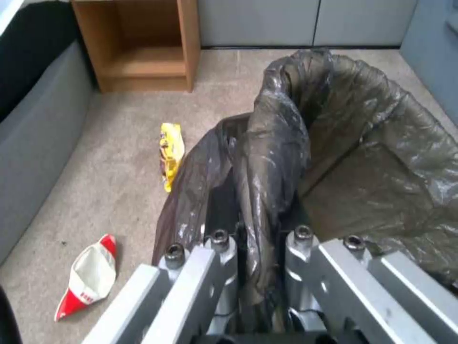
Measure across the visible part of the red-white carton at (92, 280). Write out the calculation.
True size ≈ 9.5 cm
Edges: (70, 273), (111, 287)
Apparent size = sqrt((111 - 70)^2 + (287 - 273)^2) = 43 px
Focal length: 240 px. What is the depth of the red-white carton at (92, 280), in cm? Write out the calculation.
Depth = focal length * true size / apparent size = 240 * 9.5 / 43 = 53.0 cm
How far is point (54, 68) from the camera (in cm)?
76.1
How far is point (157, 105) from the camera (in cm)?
96.0
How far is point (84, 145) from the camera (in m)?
0.84
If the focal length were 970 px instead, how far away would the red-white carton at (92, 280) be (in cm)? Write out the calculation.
Depth = focal length * true size / apparent size = 970 * 9.5 / 43 = 214.3 cm
